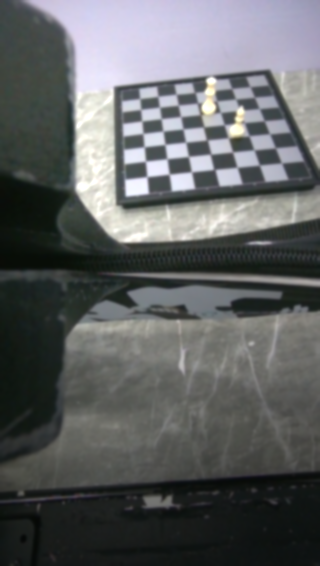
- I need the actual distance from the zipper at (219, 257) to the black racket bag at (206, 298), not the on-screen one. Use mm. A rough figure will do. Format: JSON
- {"result_mm": 62}
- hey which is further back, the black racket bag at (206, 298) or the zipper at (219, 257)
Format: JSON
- {"result": "black racket bag"}
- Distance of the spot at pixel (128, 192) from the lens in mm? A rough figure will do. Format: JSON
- {"result_mm": 444}
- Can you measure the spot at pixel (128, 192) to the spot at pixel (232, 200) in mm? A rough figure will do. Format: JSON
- {"result_mm": 163}
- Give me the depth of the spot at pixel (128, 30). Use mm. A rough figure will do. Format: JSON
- {"result_mm": 530}
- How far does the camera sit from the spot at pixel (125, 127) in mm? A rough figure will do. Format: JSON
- {"result_mm": 516}
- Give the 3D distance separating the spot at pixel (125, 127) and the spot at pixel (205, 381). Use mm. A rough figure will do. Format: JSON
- {"result_mm": 448}
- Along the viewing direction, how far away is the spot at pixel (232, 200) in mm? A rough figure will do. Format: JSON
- {"result_mm": 450}
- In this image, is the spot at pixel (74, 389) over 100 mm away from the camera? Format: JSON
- {"result": true}
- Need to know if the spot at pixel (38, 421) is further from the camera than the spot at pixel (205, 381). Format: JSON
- {"result": false}
